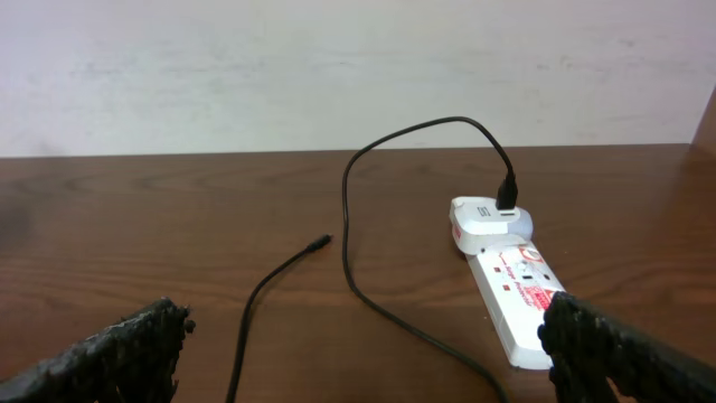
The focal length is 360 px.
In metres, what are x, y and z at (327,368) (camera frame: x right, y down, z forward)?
(-0.020, 0.127, 0.273)

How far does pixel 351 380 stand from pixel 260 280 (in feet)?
0.460

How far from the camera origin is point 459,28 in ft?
1.733

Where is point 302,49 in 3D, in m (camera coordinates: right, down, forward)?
(-0.077, -0.224, 0.541)

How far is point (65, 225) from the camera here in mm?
453

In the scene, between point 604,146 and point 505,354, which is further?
point 604,146

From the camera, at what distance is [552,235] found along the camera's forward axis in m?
0.404

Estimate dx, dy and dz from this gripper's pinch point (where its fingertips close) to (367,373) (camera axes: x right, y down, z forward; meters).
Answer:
(0.010, 0.093, 0.173)

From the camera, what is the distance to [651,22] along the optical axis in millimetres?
525

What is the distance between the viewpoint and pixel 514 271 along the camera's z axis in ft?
1.042

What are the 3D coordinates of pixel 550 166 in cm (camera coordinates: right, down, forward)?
(29.7, -5.1, 54.6)

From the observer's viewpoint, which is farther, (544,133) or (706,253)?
(544,133)

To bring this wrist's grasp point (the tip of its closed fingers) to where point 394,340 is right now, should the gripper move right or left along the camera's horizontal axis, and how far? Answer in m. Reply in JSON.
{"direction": "right", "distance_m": 0.032}

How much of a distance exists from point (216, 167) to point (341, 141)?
20.7cm

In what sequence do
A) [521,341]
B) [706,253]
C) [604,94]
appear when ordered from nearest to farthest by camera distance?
[521,341], [706,253], [604,94]

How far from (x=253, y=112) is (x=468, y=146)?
1.191 feet

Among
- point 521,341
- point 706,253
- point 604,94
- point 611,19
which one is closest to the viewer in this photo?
point 521,341

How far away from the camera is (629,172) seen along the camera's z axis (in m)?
0.517

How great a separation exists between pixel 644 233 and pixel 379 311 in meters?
0.314

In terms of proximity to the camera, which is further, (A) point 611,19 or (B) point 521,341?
(A) point 611,19

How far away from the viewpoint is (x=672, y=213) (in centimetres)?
42.6

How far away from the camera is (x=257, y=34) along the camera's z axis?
1.736ft

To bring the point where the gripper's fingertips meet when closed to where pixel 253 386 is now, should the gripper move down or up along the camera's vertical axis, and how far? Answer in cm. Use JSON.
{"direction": "down", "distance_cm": 10.1}

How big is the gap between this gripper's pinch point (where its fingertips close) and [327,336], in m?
0.218

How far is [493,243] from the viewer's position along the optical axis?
0.335m

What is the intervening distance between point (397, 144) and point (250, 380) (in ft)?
1.464

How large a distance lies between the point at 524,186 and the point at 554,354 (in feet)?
1.480
